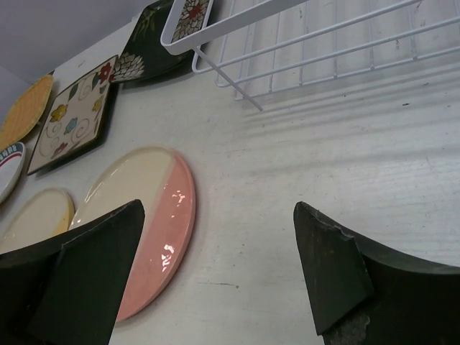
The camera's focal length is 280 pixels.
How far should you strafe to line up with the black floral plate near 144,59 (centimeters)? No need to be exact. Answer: 15 centimeters left.
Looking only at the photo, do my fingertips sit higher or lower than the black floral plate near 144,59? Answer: Lower.
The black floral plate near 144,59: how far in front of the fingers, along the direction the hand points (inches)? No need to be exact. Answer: About 15 inches.
